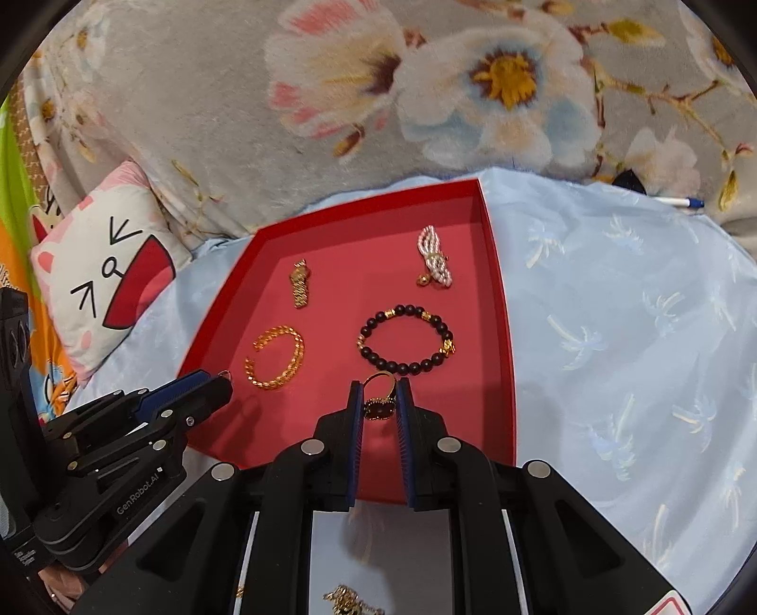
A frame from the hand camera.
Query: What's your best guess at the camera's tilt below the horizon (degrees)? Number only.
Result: 45
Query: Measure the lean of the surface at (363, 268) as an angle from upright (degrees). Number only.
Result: 85
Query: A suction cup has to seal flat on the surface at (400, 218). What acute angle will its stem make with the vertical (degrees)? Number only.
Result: 90
